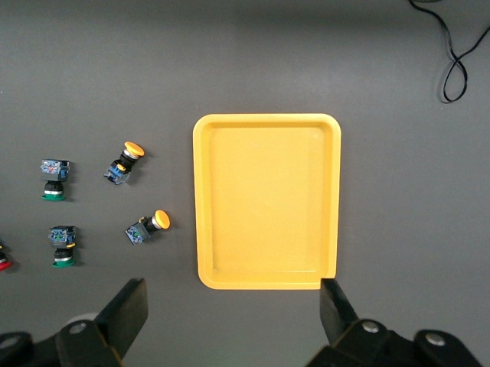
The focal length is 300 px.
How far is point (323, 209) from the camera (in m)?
0.58
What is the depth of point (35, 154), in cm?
57.9
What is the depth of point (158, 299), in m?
0.62
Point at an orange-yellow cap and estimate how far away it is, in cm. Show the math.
Location: (133, 148)
Endpoints: (125, 144), (144, 154)
Span in pixels = √((144 − 125)² + (154 − 144)²) = 21 px
Physical span ≈ 3.8 cm
Depth = focal length × physical span / span in pixels = 300 × 3.8 / 21 = 54.3 cm
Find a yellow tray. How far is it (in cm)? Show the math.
Location: (268, 168)
Endpoints: (266, 114), (266, 288)
Span in pixels = 288 − 114 = 174 px
Physical span ≈ 33.3 cm
Depth = focal length × physical span / span in pixels = 300 × 33.3 / 174 = 57.4 cm
